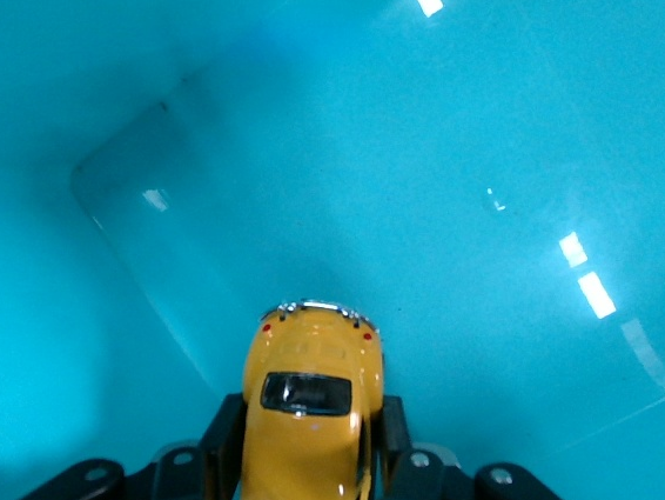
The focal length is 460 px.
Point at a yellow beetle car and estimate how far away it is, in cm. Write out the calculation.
Pixel: (313, 372)
Edge pixels: (247, 417), (371, 421)
Span in the image = √((371 - 247)² + (421 - 417)²) = 124 px
Real span ≈ 3.6 cm
Distance = focal length × real span / span in the image = 460 × 3.6 / 124 = 13.4 cm
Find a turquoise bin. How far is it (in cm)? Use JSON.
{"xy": [467, 157], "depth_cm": 17.5}
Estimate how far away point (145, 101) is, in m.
0.182
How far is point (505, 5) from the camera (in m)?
0.165
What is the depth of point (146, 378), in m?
0.183
